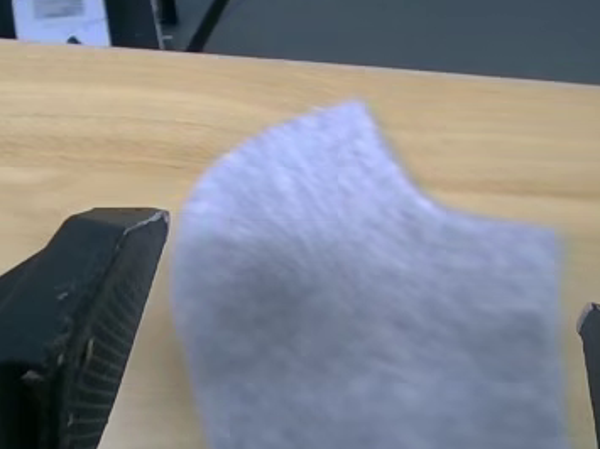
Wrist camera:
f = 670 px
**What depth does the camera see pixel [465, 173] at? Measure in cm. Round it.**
17 cm

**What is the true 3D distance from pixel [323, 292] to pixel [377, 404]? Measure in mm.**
27 mm

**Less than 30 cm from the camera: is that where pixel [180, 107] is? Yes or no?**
yes

